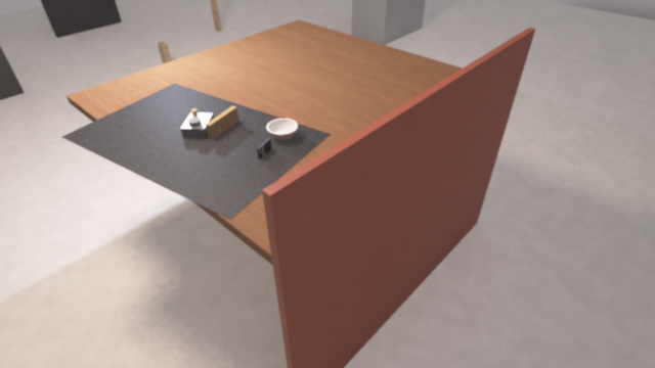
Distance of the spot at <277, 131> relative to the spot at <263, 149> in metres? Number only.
0.111
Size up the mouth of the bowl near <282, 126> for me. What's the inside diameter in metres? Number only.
0.073
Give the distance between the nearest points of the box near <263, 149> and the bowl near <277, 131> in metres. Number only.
0.023
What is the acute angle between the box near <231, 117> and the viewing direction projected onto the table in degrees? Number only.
29
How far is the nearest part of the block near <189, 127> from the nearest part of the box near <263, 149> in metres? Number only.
0.178
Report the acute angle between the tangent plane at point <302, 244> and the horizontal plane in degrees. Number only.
90
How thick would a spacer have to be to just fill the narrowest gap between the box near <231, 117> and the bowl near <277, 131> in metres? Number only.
0.117
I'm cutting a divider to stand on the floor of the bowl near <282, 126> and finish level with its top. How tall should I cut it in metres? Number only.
0.025
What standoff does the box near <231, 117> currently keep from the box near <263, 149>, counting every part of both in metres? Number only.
0.158
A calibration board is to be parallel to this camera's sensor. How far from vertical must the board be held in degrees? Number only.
39
